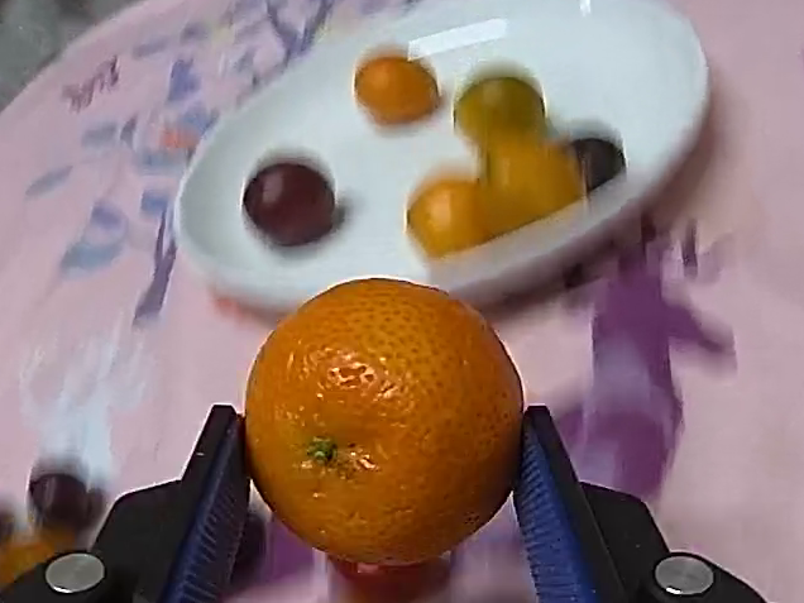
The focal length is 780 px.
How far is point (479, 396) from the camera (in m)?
0.111
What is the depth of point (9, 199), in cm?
53.0
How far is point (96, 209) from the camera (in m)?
0.466
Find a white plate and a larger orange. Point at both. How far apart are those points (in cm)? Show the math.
White plate: at (613, 62), depth ≈ 36.5 cm
Larger orange: at (381, 398), depth ≈ 10.7 cm
Offset in the image plane ≈ 15.5 cm
Depth offset = 36.5 - 10.7 = 25.8 cm
Straight-line distance = sqrt(offset in the image plane^2 + depth offset^2) = sqrt(15.5^2 + 25.8^2) = 30.1 cm
